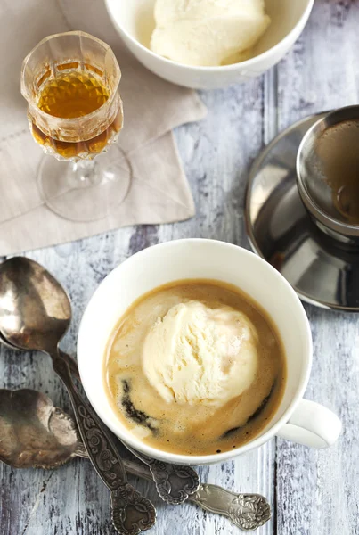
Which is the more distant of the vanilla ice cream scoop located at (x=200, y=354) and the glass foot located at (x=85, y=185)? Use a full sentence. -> Of the vanilla ice cream scoop located at (x=200, y=354) and the glass foot located at (x=85, y=185), the more distant from the viewpoint is the glass foot.
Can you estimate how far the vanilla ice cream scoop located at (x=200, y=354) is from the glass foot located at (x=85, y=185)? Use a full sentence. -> The vector from the glass foot located at (x=85, y=185) to the vanilla ice cream scoop located at (x=200, y=354) has a length of 13.5 cm.
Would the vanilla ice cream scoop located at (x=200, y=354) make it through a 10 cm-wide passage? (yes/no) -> Yes.
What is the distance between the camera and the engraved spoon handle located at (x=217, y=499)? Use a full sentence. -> Measured from the camera, the engraved spoon handle located at (x=217, y=499) is 46.0 cm away.
